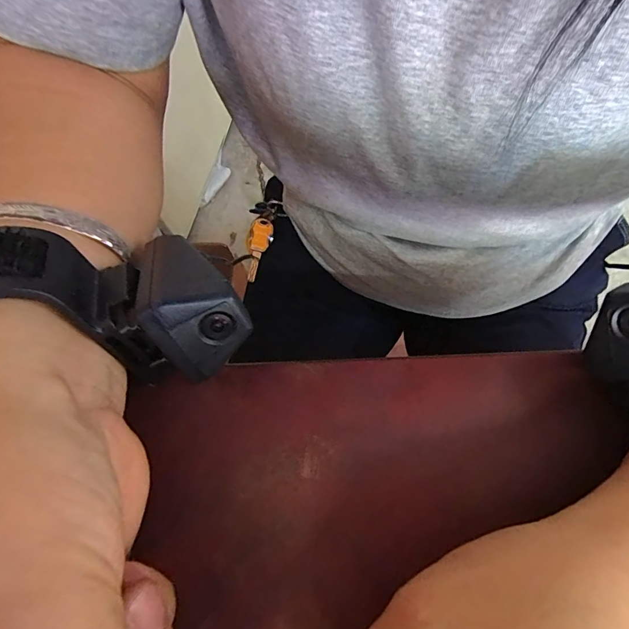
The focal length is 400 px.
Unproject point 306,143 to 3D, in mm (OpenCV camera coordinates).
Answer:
(-3, -96, 229)

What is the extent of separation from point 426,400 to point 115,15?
0.729 ft

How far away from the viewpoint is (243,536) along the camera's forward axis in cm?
13.9

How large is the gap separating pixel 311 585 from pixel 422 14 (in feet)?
0.703

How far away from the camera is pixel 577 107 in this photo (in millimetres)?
158

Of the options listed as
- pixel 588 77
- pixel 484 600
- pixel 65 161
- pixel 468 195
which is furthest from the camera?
pixel 468 195

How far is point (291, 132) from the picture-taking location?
0.229 metres

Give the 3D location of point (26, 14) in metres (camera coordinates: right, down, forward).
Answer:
(-0.126, -0.131, 0.189)

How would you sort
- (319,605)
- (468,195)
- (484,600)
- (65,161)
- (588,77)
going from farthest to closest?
(468,195) > (65,161) > (588,77) > (319,605) > (484,600)

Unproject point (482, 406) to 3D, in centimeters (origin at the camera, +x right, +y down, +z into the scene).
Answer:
(6.8, 3.7, 15.4)

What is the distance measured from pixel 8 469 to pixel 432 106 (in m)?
0.193

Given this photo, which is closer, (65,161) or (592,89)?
(592,89)

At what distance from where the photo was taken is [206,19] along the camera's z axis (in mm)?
222

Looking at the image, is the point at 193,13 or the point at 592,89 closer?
the point at 592,89

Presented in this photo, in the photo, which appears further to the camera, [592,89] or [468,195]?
[468,195]

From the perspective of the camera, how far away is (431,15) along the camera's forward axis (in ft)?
0.511

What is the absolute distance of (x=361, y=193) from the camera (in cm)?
25.3

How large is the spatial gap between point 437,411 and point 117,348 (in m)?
0.118

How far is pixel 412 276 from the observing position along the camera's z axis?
356mm

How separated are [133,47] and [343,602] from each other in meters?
0.264

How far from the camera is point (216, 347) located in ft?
0.445

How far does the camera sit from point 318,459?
14.8 cm
